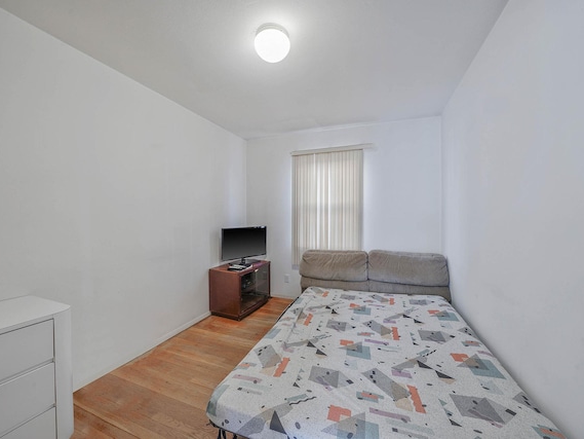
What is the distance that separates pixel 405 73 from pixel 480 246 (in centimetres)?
164

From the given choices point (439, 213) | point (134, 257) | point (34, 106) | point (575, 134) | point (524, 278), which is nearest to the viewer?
point (575, 134)

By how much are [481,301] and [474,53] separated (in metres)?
1.98

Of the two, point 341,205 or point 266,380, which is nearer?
point 266,380

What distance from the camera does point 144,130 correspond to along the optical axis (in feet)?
7.57

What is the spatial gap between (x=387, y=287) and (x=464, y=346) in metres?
1.25

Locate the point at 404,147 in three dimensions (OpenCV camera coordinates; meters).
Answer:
(1.58, -1.00, 3.04)

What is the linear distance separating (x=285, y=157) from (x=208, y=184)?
1296mm

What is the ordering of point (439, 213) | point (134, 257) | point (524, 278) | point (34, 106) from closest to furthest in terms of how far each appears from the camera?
point (524, 278), point (34, 106), point (134, 257), point (439, 213)

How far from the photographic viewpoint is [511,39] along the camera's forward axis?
1.25 m

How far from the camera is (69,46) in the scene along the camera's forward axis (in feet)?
5.77

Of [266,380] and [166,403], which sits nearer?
[266,380]

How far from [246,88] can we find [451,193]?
2.48m

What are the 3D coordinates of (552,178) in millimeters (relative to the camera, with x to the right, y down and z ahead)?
(1173, -185, 957)

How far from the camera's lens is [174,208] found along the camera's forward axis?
2.63m

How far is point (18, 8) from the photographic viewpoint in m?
1.45

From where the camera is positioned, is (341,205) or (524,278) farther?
(341,205)

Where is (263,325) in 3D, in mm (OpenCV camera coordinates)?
(-352, 1324, 2791)

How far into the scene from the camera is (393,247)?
3.08 m

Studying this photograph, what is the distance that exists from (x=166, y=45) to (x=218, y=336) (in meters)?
2.80

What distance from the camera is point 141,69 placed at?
2021mm

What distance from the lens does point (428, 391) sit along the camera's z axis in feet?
3.59

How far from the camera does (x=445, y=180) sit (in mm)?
2642
